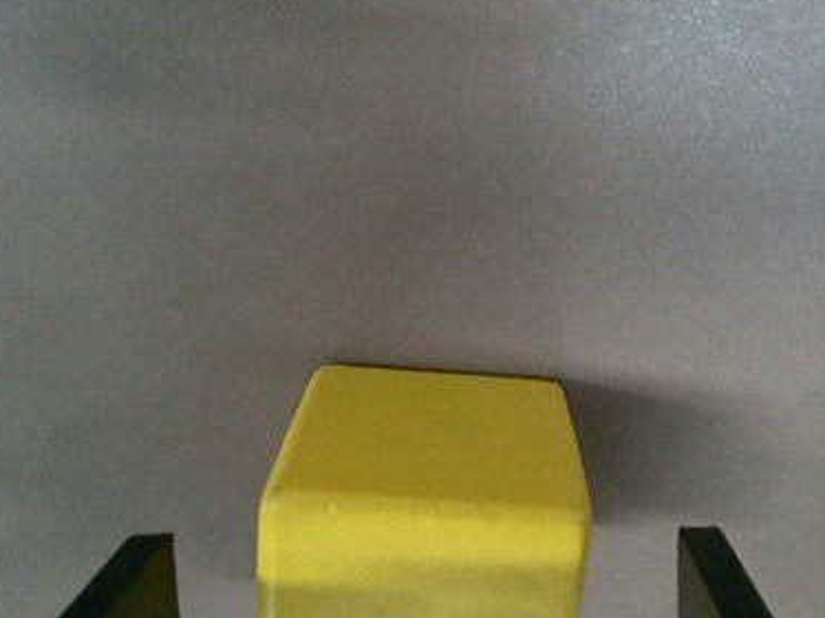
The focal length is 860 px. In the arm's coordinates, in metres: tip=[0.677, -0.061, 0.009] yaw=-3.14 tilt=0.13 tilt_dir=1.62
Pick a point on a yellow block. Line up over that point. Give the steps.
Yellow block: at (422, 585)
Spot straight below the gripper: (428, 546)
Error right in the picture ≈ 0.001 m
Error up in the picture ≈ 0.016 m (measured in the arm's xy plane; from this camera angle, the point appears below the landing spot)
Picture right, in the arm's axes = (cos(yaw), sin(yaw)) = (cos(-3.14), sin(-3.14)) = (-1.000, -0.002)
Picture up, in the arm's axes = (-sin(yaw), cos(yaw)) = (0.002, -1.000)
Move = error right * picture right + error up * picture up = 0.001 * (-1.000, -0.002) + 0.016 * (0.002, -1.000) = (-0.001, -0.016) m
Target = tip + move = (0.677, -0.061) + (-0.001, -0.016) = (0.676, -0.077) m
Distance to move = sqrt((-0.001)^2 + (-0.016)^2) = 0.016 m
Lined up before the move (within 0.02 m)? 0.016 < 0.02, so yes
